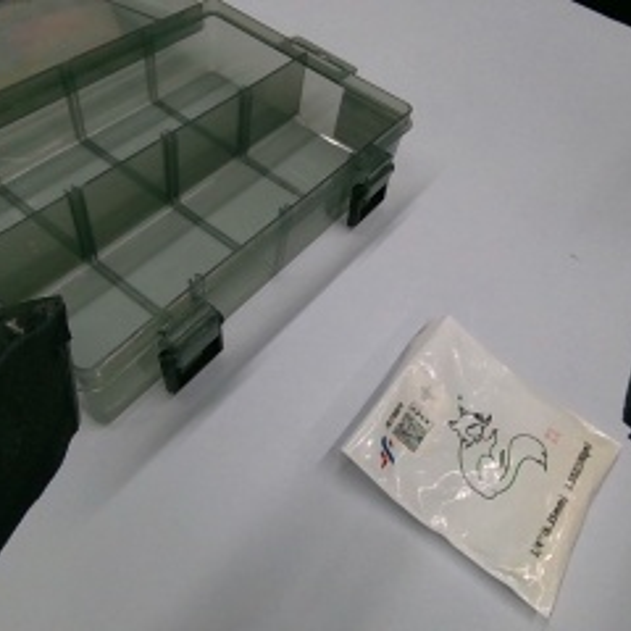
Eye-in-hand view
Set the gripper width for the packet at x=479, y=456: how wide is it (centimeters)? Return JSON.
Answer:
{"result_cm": 8.5}
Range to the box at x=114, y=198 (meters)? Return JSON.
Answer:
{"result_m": 0.231}
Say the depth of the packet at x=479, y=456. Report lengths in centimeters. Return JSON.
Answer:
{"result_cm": 21.3}
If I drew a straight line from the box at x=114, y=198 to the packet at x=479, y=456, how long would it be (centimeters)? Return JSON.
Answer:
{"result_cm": 17.6}
